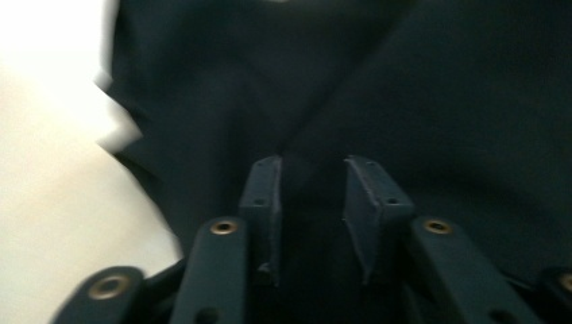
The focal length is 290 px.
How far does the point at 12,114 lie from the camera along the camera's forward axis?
19.1 centimetres

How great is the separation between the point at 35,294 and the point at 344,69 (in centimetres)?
20.4

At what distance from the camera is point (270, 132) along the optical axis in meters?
0.182

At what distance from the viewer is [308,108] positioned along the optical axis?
0.185m

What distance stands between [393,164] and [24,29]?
30.5 cm

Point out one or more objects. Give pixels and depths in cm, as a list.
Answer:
- dark fabric (437, 101): 18.0 cm

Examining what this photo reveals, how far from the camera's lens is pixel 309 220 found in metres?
0.161

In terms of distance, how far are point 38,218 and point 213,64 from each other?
0.135m

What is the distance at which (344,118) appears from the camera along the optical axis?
182 mm

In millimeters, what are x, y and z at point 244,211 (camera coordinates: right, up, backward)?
(-11, -13, -76)

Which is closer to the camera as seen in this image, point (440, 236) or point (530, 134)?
point (440, 236)

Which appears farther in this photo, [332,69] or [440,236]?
[332,69]

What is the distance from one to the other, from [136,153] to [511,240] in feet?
0.699

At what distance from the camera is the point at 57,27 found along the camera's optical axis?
9.51 inches

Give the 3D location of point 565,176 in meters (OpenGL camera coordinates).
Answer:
(0.151, -0.007, -0.157)

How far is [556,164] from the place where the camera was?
0.530 feet

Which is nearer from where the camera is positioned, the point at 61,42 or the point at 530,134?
the point at 530,134

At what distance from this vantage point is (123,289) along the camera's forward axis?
0.054 metres
